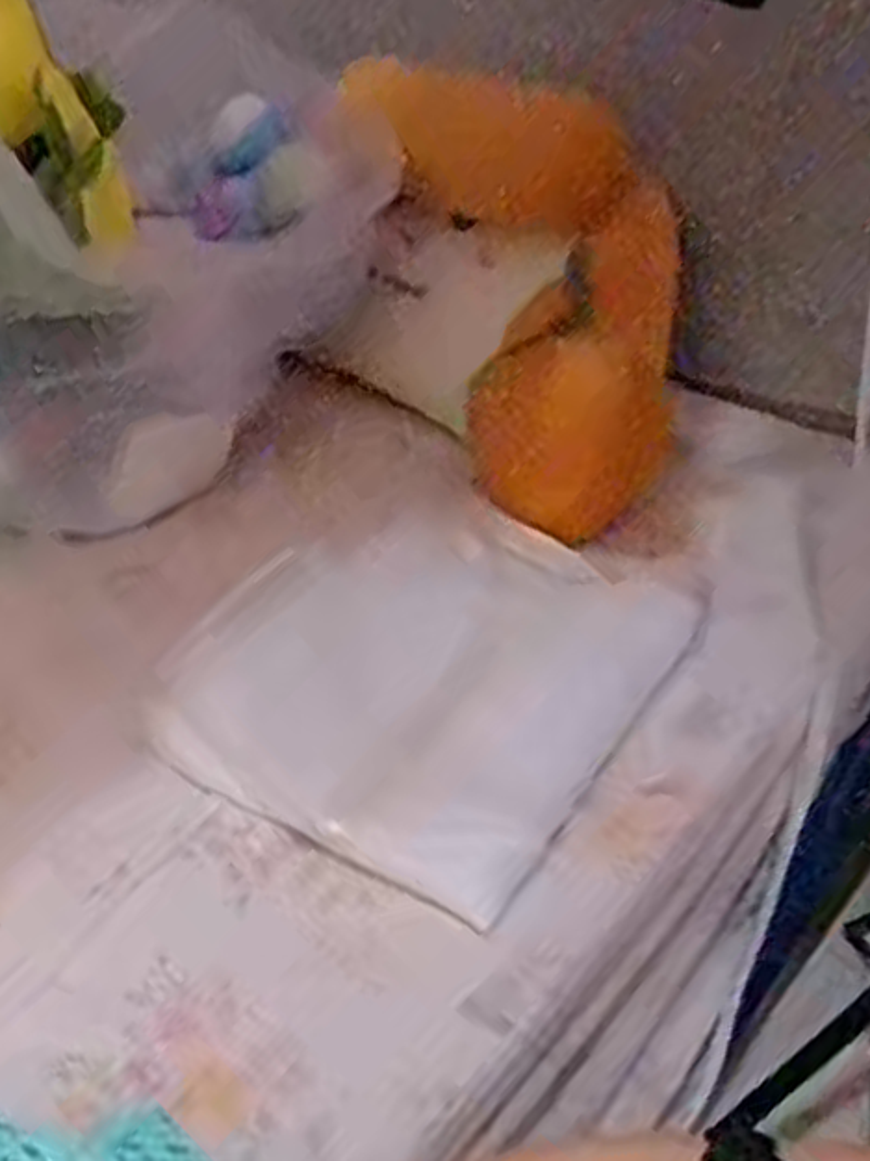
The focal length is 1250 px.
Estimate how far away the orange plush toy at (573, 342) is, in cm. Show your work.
Edges: (421, 64), (589, 543)
Physical size ≈ 41.9 cm
Size in pixels = √((589 − 421)² + (543 − 64)²) = 508 px
Depth = focal length × physical size / size in pixels = 1250 × 41.9 / 508 = 103.1 cm
